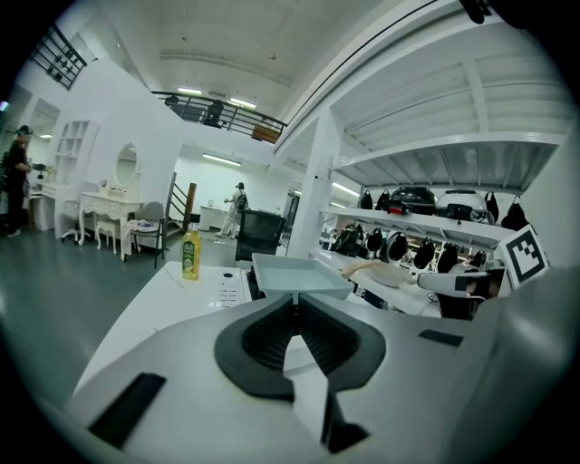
Tell me the distance from the camera to the pan located at (x=294, y=273). Reply in plain English. Answer: The camera is 0.35 metres from the pan located at (x=294, y=273).
Need depth of the spot at pixel (x=398, y=121) from the camera. Reply in plain English. Answer: About 1.28 metres from the camera.
Camera distance of the spot at pixel (x=180, y=236)? Reply in plain English. Answer: Depth: 2.55 metres.
Report the depth value at the spot at pixel (x=197, y=153). Reply in plain English. Answer: 3.28 metres or so.
I want to know how far the spot at pixel (x=350, y=159) is from the camera. Reply in plain English. Answer: I'd estimate 1.02 metres.
Please determine how far apart the pan located at (x=294, y=273) and the spot at pixel (x=197, y=153) are. Reply in plain English. Answer: Close to 4.70 metres.
Need the camera-distance difference: the spot at pixel (x=306, y=118) minus the spot at pixel (x=311, y=226). Reply in plain English. Answer: That's about 0.47 metres.
depth of the spot at pixel (x=323, y=245)
Reply in plain English. Answer: 5.09 metres.
